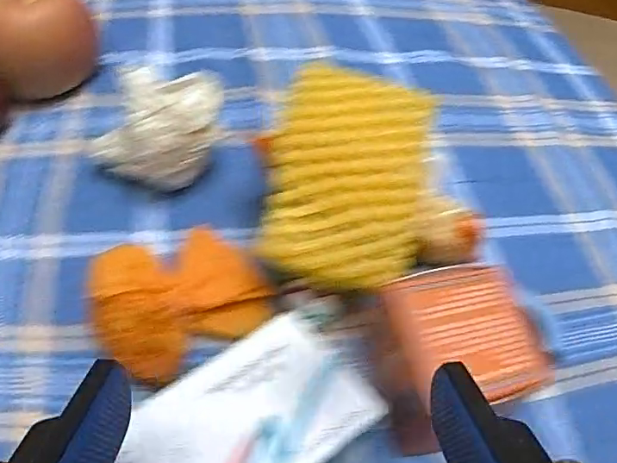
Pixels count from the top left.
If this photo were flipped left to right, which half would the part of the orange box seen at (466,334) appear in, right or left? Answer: Left.
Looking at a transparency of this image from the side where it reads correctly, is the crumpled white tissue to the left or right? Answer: Left.
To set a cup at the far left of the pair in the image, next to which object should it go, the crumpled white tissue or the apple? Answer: The apple.
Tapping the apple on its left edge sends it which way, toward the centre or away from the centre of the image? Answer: Toward the centre.
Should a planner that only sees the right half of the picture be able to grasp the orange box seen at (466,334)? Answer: Yes.
